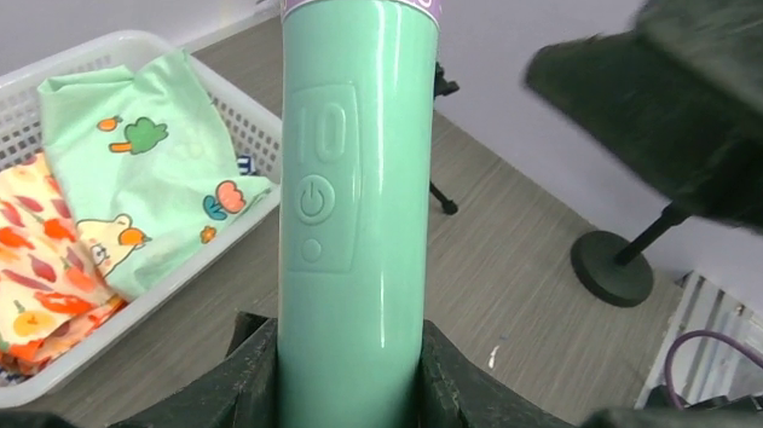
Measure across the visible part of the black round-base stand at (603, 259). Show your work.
Actual span ~ 10.7 cm
Opposite edges: (580, 236), (643, 300)
Apparent span = sqrt((643 - 580)**2 + (300 - 236)**2) = 90 px
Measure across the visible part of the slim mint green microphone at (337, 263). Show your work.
Actual span ~ 3.1 cm
Opposite edges: (280, 263), (425, 265)
Apparent span = sqrt((425 - 280)**2 + (265 - 263)**2) = 145 px
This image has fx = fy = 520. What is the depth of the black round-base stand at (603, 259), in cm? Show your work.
Depth = focal length * actual span / apparent span = 520 * 10.7 / 90 = 61.8 cm
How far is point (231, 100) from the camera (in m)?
0.53
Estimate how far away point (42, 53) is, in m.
0.58
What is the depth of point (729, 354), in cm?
63.7
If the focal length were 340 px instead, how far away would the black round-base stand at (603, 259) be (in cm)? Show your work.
Depth = focal length * actual span / apparent span = 340 * 10.7 / 90 = 40.4 cm
